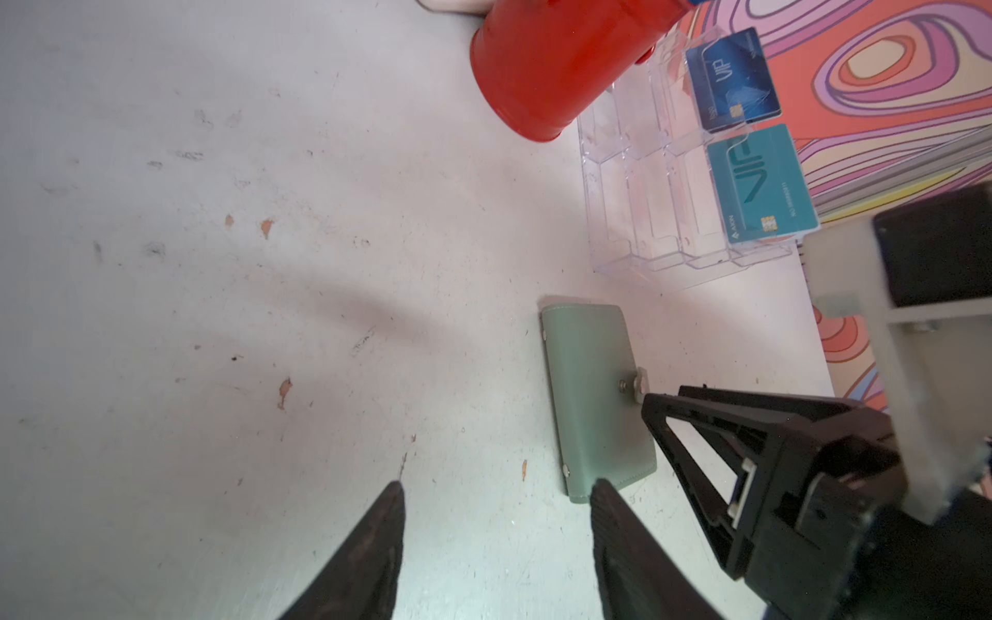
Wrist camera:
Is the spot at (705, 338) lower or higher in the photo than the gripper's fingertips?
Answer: Higher
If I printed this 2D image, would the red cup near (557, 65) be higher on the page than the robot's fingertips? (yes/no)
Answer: Yes
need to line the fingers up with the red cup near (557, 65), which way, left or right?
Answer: Right
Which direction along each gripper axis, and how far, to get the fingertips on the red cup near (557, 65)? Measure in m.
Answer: Right 0.039 m; up 0.115 m; forward 0.189 m
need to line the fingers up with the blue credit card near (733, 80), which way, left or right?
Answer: Right
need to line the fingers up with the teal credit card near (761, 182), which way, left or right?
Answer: Right
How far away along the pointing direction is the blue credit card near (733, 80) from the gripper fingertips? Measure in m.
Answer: About 0.277 m
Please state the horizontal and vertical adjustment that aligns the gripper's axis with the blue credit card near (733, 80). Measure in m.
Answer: Right 0.203 m; up 0.115 m
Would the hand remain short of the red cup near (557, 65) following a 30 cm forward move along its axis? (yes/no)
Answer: No
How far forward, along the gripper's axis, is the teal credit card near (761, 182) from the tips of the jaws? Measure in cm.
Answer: About 21.0 cm
